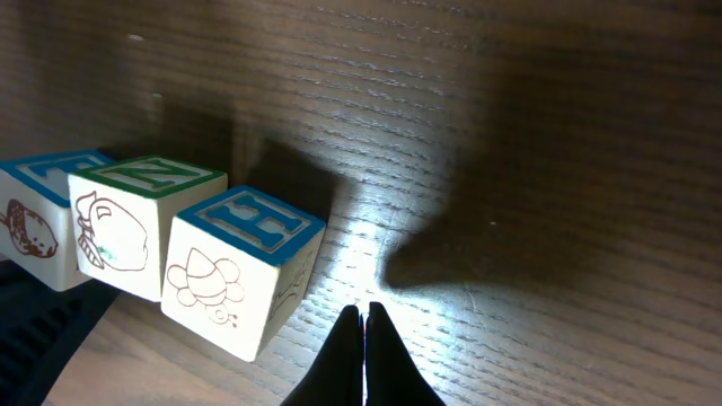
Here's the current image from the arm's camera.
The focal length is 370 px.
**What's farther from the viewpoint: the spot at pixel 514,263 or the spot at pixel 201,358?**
the spot at pixel 201,358

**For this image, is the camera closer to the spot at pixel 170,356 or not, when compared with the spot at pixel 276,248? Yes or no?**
no

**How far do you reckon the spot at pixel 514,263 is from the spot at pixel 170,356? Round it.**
14 cm

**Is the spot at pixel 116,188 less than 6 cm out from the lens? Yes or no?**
no

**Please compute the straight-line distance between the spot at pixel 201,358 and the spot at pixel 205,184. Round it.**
8 cm

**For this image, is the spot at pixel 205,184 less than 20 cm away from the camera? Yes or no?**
yes

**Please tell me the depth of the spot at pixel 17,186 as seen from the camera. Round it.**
10 cm

